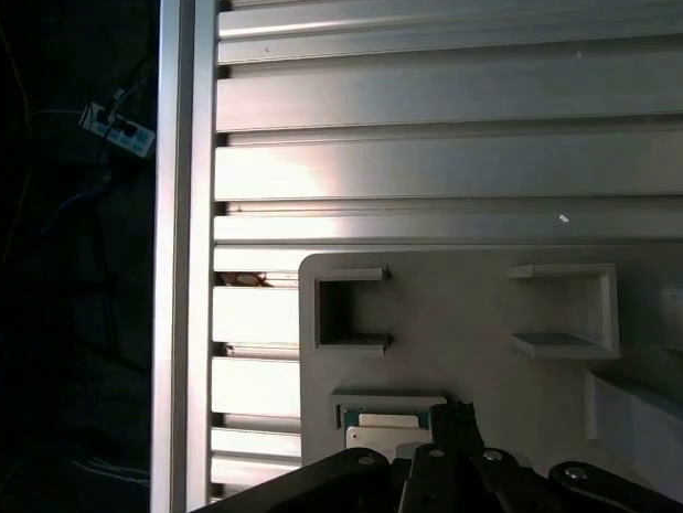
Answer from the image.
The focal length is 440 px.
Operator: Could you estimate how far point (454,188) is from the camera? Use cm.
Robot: around 22.3 cm
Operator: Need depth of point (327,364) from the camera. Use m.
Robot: around 0.227 m
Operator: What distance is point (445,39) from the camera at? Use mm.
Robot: around 226 mm
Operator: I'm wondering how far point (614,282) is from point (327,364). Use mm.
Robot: around 135 mm
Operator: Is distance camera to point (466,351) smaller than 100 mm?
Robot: no
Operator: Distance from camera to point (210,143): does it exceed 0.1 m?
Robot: yes
